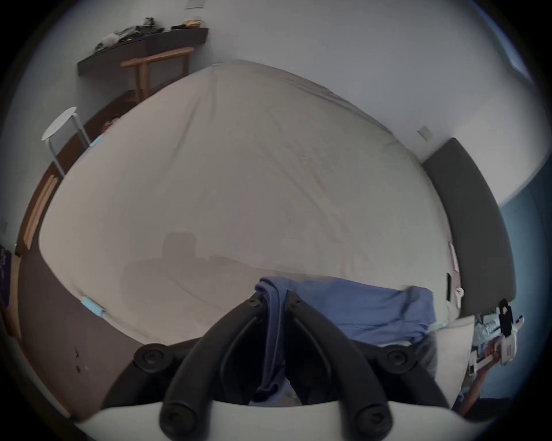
Question: Tell me how far into the scene the spot at pixel (267,249) sits, measured from the camera. Measure in mm.
Answer: I'd say 301 millimeters.

Question: Tell me how far into the scene the spot at pixel (353,223) sits, measured from the camera. Measure in mm.
Answer: I'd say 413 millimeters.

Question: Tell me how far into the scene the spot at pixel (206,139) sits, measured from the camera. Measure in mm.
Answer: I'd say 357 millimeters.

Question: Tell me how far into the scene the spot at pixel (301,311) sits, measured from the camera. Measure in mm.
Answer: I'd say 80 millimeters.

Question: Tell me how far into the scene the spot at pixel (233,195) sits, measured from the camera. Measure in mm.
Answer: I'd say 321 millimeters.

Question: Tell me how far into the scene the spot at pixel (207,273) sits, measured from the camera. Measure in mm.
Answer: I'd say 247 millimeters.

Question: What distance is the spot at pixel (233,197) from the camera at, in mm?
Answer: The camera is 318 millimeters from the spot at pixel (233,197).

Question: how far the spot at pixel (206,139) from the spot at pixel (301,311)
Measure in mm.
Answer: My estimate is 423 millimeters.

